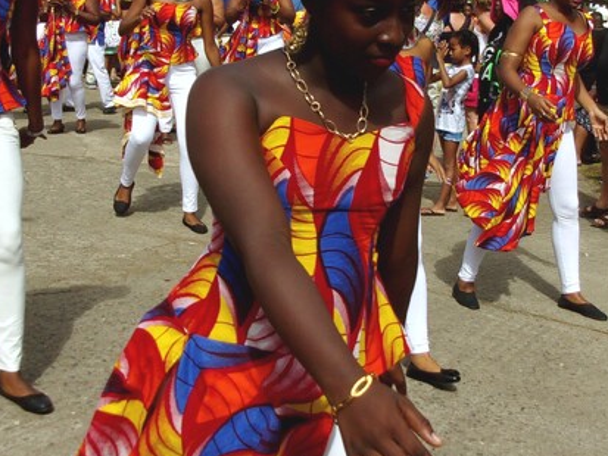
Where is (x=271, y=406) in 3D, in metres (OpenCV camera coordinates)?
(-0.06, 0.32, 1.63)

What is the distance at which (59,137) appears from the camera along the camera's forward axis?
10309 millimetres

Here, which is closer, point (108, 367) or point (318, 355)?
point (318, 355)

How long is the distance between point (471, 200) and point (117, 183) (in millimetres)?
3890

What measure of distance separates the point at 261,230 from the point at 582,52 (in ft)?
13.2

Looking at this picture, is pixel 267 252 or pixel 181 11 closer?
pixel 267 252

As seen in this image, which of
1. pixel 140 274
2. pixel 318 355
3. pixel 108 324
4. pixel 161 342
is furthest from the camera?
pixel 140 274

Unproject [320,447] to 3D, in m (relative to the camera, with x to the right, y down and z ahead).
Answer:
(0.03, 0.41, 1.69)

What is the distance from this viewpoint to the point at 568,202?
518 cm

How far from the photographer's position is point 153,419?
1674mm

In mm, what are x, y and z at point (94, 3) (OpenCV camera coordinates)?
(-2465, -2654, 10637)

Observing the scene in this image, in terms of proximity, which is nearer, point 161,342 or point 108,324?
point 161,342

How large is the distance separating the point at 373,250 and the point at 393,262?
15 centimetres

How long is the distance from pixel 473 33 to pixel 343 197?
24.0 feet

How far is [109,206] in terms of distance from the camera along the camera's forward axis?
279 inches

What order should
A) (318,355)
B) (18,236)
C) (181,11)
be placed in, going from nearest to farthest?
(318,355), (18,236), (181,11)

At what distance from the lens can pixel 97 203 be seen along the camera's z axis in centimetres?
713

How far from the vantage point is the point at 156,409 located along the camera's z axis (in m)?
1.68

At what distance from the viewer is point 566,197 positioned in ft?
17.0

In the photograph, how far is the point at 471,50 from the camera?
27.3 feet

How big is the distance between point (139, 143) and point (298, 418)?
17.8 feet

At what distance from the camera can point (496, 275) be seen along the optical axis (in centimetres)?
613

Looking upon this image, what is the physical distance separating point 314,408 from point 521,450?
6.85ft
